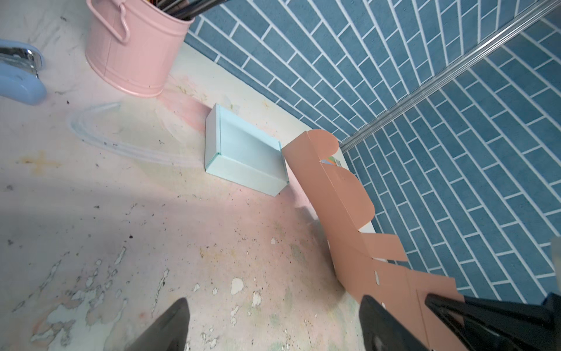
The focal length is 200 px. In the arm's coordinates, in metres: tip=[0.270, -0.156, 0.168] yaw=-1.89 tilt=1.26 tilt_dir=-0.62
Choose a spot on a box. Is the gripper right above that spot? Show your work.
Box: at (244, 157)
Going straight down, the gripper lands at: (154, 334)
Offset right in the image ≈ 0.046 m
Offset up in the image ≈ 0.221 m
Image right, in the arm's axes = (cos(yaw), sin(yaw)) = (cos(-1.89), sin(-1.89)) = (-0.314, -0.949)
Image up, in the arm's axes = (-sin(yaw), cos(yaw)) = (0.949, -0.314)
Move = offset right · image right + offset up · image up = 0.046 · (-0.314, -0.949) + 0.221 · (0.949, -0.314) = (0.195, -0.113) m
New position = tip + move = (0.270, -0.156) + (0.195, -0.113) = (0.465, -0.269) m
Distance to move = √(0.195² + (-0.113)²) = 0.225 m
Lined up (within 0.02 m)? 0.225 ≥ 0.02, so no
